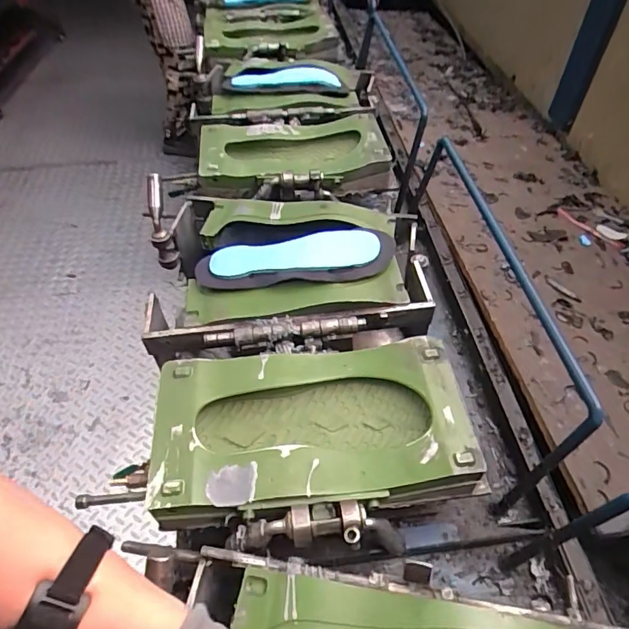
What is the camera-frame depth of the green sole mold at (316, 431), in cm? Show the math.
Edge pixels: (149, 462), (474, 431)
Real size parallel to the image plane ≈ 38.9 cm
Size in pixels = √((474 − 149)² + (462 − 431)²) = 326 px
Focal length ≈ 480 px
Distance = focal length × real size ÷ size in pixels = 480 × 38.9 ÷ 326 = 57.3 cm
